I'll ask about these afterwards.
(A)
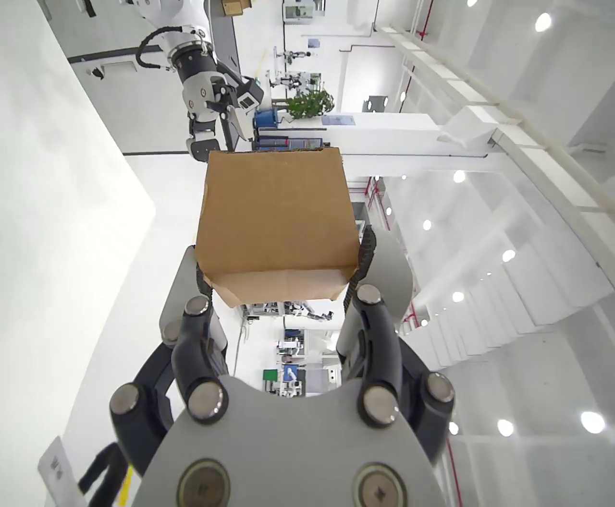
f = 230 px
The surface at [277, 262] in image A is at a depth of 0.10m.
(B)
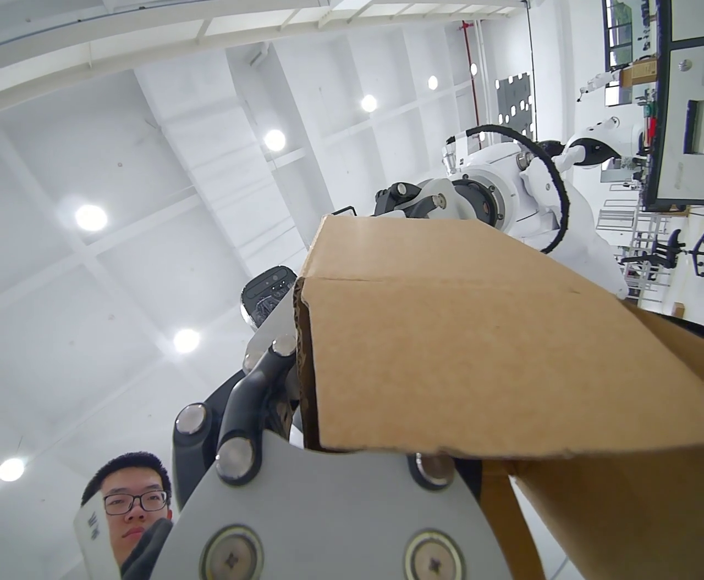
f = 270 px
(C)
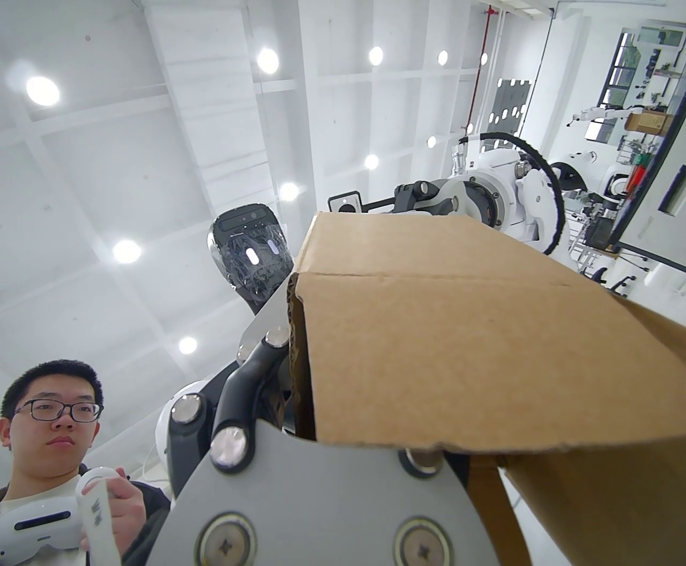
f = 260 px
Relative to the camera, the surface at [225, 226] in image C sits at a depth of 0.53m.
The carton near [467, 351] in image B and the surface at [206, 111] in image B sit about 4.19m from each other.
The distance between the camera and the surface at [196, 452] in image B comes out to 0.06m.
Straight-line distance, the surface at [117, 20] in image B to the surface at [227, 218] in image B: 2.17m.
